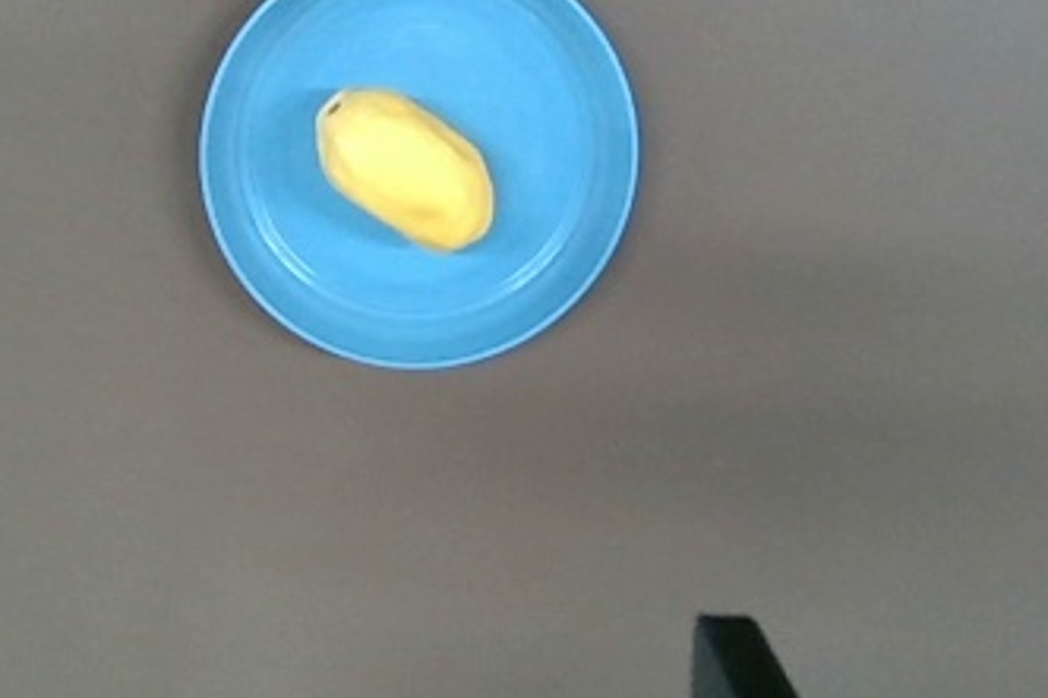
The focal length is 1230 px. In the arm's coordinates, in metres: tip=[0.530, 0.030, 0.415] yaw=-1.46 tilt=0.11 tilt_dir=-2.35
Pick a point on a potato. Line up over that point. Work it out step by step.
Potato: pixel (411, 165)
Going straight down, the gripper lands at: (332, 168)
Gap right in the picture ≈ 0.033 m
Gap up in the picture ≈ 0.002 m
Picture right, in the arm's axes = (cos(yaw), sin(yaw)) = (cos(-1.46), sin(-1.46)) = (0.111, -0.994)
Picture up, in the arm's axes = (-sin(yaw), cos(yaw)) = (0.994, 0.111)
Move = gap right × picture right + gap up × picture up = 0.033 × (0.111, -0.994) + 0.002 × (0.994, 0.111) = (0.006, -0.033) m
Goal = tip + move = (0.530, 0.030) + (0.006, -0.033) = (0.536, -0.003) m
Distance to move = √(0.006² + (-0.033)²) = 0.034 m
Lined up to begin with (within 0.02 m)? 0.034 ≥ 0.02, so no
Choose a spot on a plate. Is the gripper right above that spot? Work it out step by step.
Plate: pixel (566, 64)
Going straight down, the gripper lands at: (332, 168)
Gap right in the picture ≈ 0.107 m
Gap up in the picture ≈ 0.039 m
Picture right, in the arm's axes = (cos(yaw), sin(yaw)) = (cos(-1.46), sin(-1.46)) = (0.111, -0.994)
Picture up, in the arm's axes = (-sin(yaw), cos(yaw)) = (0.994, 0.111)
Move = gap right × picture right + gap up × picture up = 0.107 × (0.111, -0.994) + 0.039 × (0.994, 0.111) = (0.051, -0.102) m
Goal = tip + move = (0.530, 0.030) + (0.051, -0.102) = (0.581, -0.072) m
Distance to move = √(0.051² + (-0.102)²) = 0.114 m
Lined up (within 0.02 m)? 0.114 ≥ 0.02, so no
